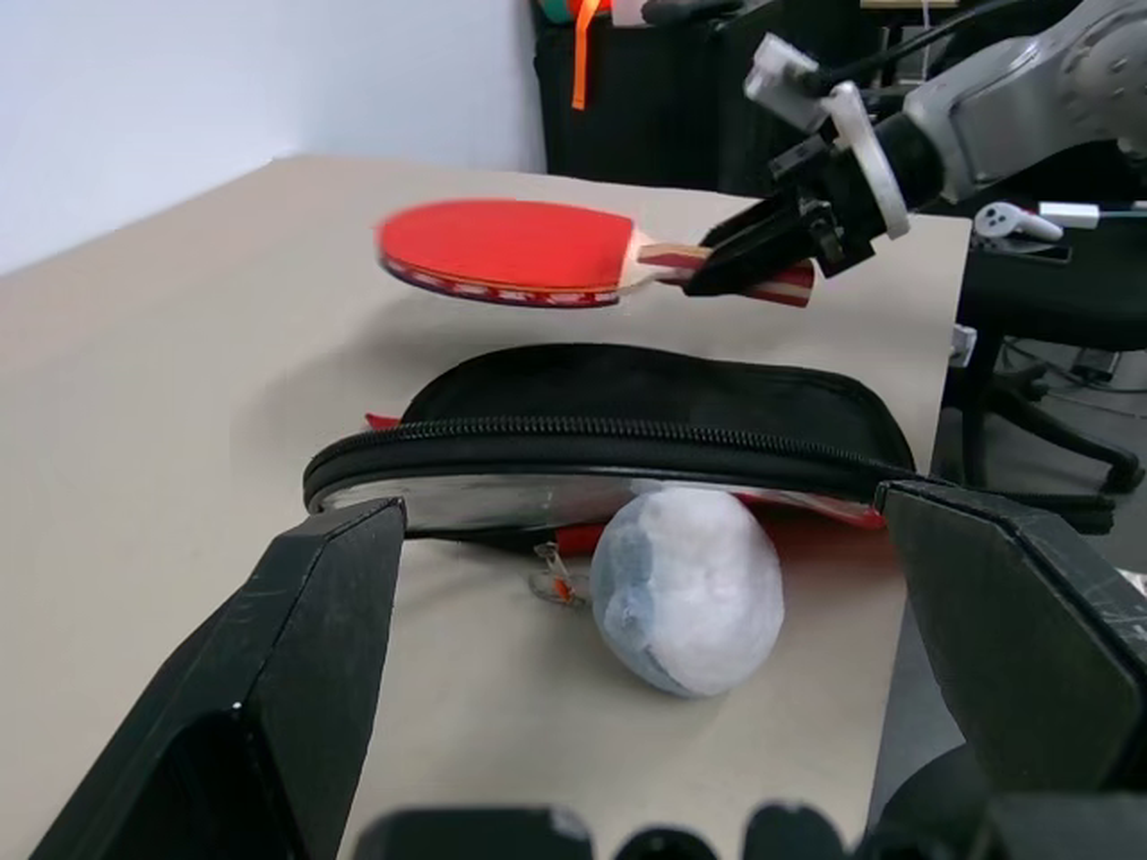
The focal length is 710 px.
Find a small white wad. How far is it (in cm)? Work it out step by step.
Position in the image: (687, 592)
Endpoints: (614, 516), (762, 664)
Size in the image = sqrt((762 - 614)**2 + (664 - 516)**2) = 209 px
Real size ~ 6.8 cm
Depth = focal length * real size / size in the image = 710 * 6.8 / 209 = 23.1 cm
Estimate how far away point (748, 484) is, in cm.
16.0
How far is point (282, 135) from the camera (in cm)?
87.8
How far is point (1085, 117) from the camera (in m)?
0.30
